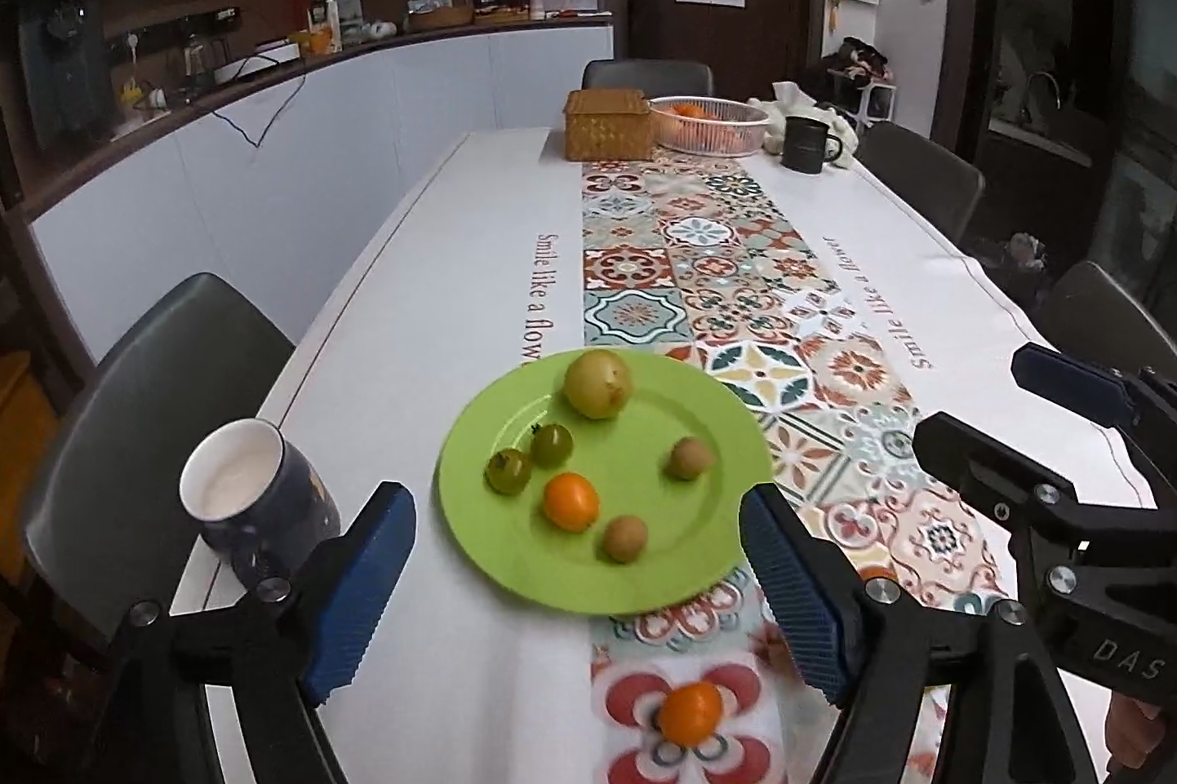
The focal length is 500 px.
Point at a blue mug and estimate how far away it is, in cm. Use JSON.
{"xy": [255, 497], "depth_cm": 23.5}
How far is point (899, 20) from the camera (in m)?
1.459
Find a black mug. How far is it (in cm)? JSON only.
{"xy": [808, 146], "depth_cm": 79.9}
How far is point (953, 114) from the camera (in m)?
1.342
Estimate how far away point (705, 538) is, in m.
0.278
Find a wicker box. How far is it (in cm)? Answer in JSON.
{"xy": [609, 126], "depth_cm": 81.8}
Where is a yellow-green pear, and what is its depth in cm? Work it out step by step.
Pixel: (597, 382)
Endpoints: (573, 410), (623, 360)
Span in pixels = √((623 - 573)² + (410 - 360)²) = 71 px
Actual span ≈ 4.9 cm
Depth = focal length · actual span / span in pixels = 500 · 4.9 / 71 = 34.5 cm
